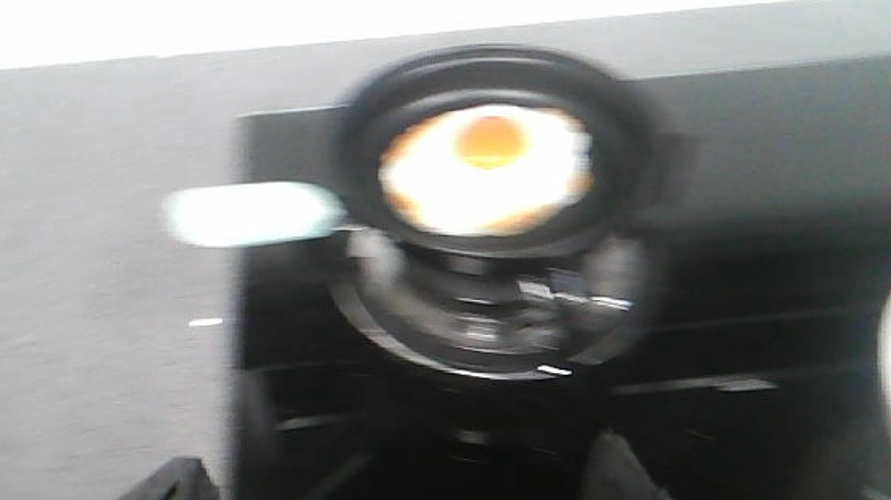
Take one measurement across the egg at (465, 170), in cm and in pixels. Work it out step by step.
Actual size ≈ 10.3 cm
Endpoints: (380, 170), (590, 170)
Size in pixels = 590 - 380 = 210 px
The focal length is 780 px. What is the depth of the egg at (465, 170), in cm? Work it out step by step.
Distance from the camera = focal length * actual size / size in pixels = 780 * 10.3 / 210 = 38.3 cm
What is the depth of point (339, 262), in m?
0.411
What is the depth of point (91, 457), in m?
0.369
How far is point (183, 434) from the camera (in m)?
0.375
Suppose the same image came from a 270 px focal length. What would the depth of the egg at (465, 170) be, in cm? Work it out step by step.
Distance from the camera = focal length * actual size / size in pixels = 270 * 10.3 / 210 = 13.2 cm
